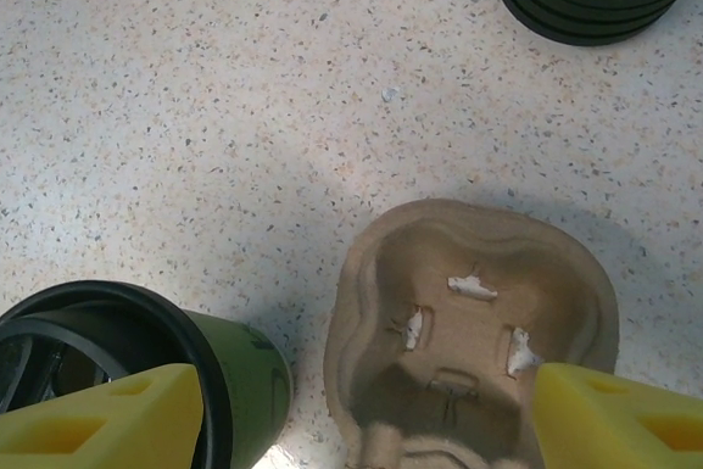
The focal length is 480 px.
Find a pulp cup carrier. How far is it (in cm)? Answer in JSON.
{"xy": [473, 303], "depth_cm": 22.3}
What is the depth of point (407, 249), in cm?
20.4
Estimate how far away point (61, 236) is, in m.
0.273
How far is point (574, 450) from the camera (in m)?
0.077
